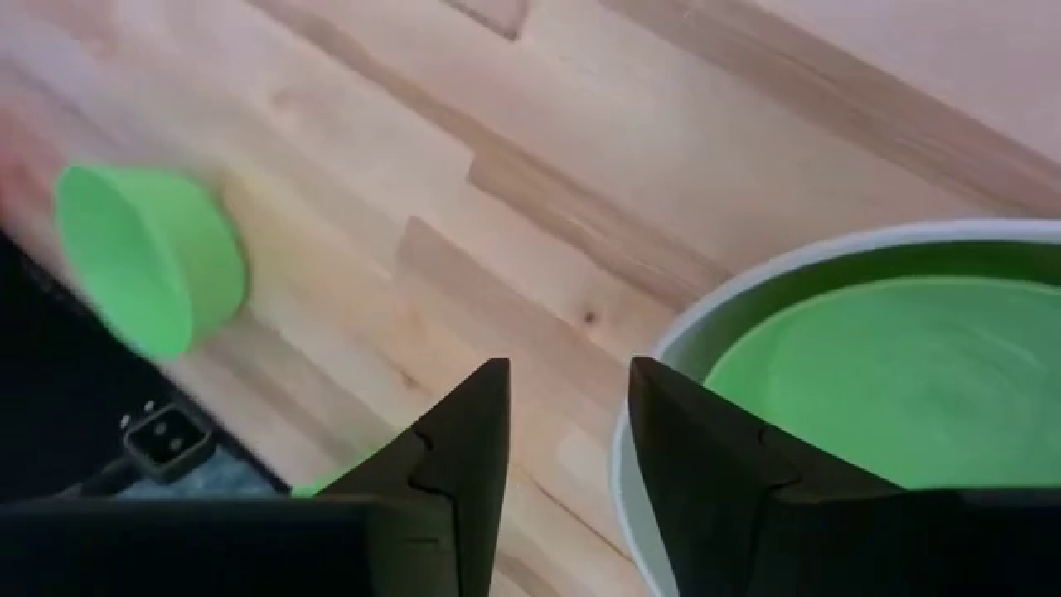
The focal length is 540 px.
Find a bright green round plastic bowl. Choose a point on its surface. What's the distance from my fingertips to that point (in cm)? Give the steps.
Where the fingertips would meet: pixel (580, 388), depth ~ 10.9 cm
Bright green round plastic bowl: pixel (183, 272), depth ~ 27.5 cm
Ahead = object depth - fingertip depth = 27.5 - 10.9 = 16.6 cm
Right of the fingertips ~ -18.6 cm
Down from the fingertips ~ -3.0 cm
Straight-line distance = sqrt(ahead**2 + right**2 + down**2) = sqrt(16.6**2 + (-18.6)**2 + (-3.0)**2) = 25.1 cm
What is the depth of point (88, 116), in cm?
34.5
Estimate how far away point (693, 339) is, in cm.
13.1
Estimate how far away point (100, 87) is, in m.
0.325
